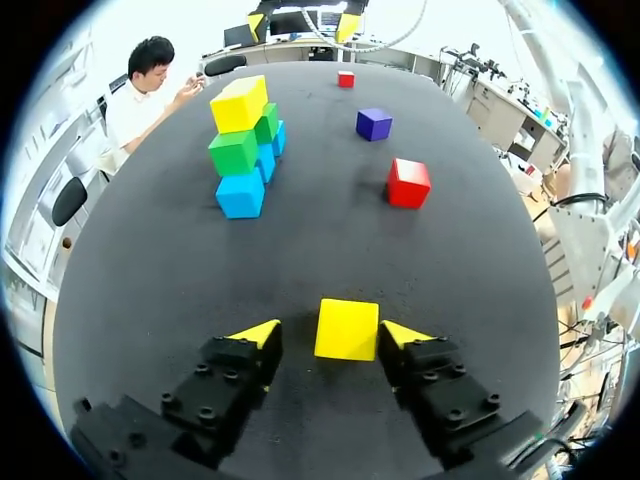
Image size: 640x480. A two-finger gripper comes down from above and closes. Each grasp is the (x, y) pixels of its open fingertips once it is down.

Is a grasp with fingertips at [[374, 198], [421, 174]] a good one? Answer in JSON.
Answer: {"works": true}

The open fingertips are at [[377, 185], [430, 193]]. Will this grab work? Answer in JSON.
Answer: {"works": true}

